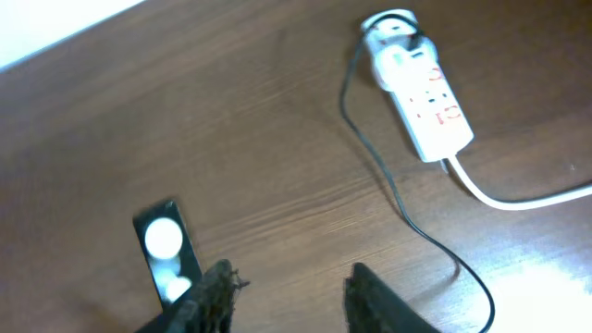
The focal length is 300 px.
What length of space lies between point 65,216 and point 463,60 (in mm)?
625

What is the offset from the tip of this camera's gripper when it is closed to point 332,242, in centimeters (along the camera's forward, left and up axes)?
(30.3, -5.2, -6.7)

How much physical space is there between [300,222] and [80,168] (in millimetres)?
353

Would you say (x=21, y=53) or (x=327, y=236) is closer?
(x=327, y=236)

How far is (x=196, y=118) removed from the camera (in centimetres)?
44.8

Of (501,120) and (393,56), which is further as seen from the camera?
(501,120)

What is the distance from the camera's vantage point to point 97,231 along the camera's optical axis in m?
0.444

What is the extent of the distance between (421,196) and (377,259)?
10.0 centimetres

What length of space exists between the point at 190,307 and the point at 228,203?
368mm

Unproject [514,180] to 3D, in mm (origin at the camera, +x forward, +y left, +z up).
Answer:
(379, -282, -19)

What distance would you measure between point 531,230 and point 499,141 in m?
0.118

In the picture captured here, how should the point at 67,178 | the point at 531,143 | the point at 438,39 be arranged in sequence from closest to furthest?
the point at 531,143 → the point at 438,39 → the point at 67,178

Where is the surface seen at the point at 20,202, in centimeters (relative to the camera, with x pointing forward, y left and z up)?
(46.9, 42.9, -5.7)

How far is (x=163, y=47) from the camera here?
473 mm

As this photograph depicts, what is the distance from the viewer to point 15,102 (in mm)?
496

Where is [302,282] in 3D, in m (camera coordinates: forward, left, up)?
(0.396, -0.013, -0.154)

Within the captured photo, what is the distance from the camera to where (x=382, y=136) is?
40.8cm

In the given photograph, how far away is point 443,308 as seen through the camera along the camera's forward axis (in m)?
0.370

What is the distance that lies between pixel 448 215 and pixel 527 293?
128mm

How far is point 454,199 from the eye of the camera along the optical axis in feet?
1.265

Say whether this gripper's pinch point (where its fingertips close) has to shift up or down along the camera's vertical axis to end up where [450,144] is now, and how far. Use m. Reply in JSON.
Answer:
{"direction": "up", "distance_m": 0.061}

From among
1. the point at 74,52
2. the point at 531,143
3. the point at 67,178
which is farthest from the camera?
the point at 74,52

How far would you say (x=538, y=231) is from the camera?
368 millimetres

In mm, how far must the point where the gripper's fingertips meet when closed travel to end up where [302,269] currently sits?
321

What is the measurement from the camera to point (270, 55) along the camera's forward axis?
1.467ft

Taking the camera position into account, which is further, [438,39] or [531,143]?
[438,39]

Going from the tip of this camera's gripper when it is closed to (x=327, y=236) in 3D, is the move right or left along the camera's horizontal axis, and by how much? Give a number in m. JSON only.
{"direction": "right", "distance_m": 0.046}
